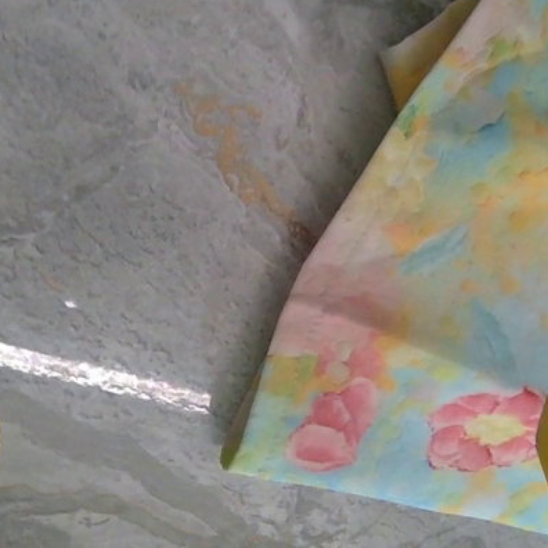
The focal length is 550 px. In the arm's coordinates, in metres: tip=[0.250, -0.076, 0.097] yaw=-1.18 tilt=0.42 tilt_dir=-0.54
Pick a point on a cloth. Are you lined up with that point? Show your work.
Cloth: pixel (503, 263)
Spot straight below the gripper: (174, 278)
Offset right in the image ≈ 0.111 m
Offset up in the image ≈ 0.000 m
Image right, in the arm's axes = (cos(yaw), sin(yaw)) = (cos(-1.18), sin(-1.18)) = (0.381, -0.925)
Image up, in the arm's axes = (-sin(yaw), cos(yaw)) = (0.925, 0.381)
Move = offset right * image right + offset up * image up = 0.111 * (0.381, -0.925) + 0.000 * (0.925, 0.381) = (0.042, -0.103) m
New position = tip + move = (0.250, -0.076) + (0.042, -0.103) = (0.292, -0.179) m
Length of the move = sqrt(0.042^2 + (-0.103)^2) = 0.111 m
Lined up (within 0.02 m)? 0.111 >= 0.02, so no
